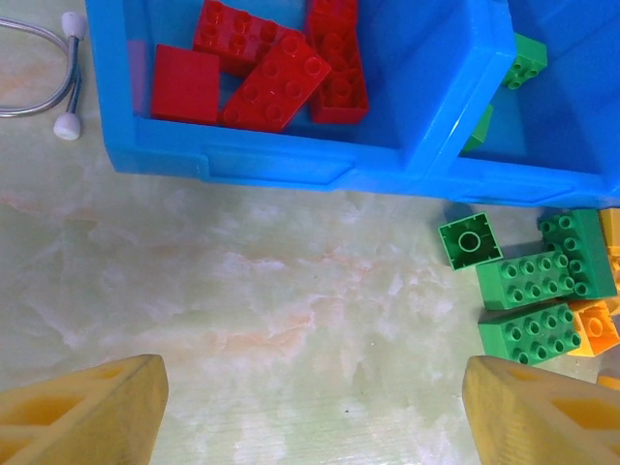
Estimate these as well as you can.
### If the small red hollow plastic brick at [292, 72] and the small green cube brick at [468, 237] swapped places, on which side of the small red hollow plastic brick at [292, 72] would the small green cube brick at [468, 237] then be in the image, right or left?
left

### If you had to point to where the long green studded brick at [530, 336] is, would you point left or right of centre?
right

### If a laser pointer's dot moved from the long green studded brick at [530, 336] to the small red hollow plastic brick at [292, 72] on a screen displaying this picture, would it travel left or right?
left

